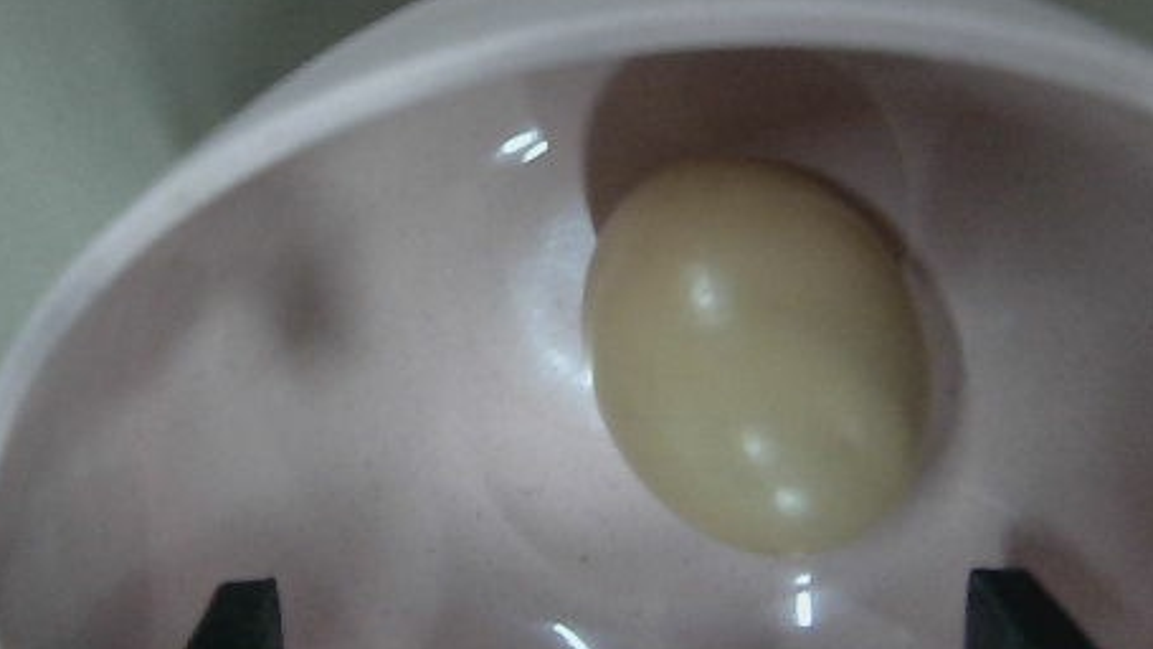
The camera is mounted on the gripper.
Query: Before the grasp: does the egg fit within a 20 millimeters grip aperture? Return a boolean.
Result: False
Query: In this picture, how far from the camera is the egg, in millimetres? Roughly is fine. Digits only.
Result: 142
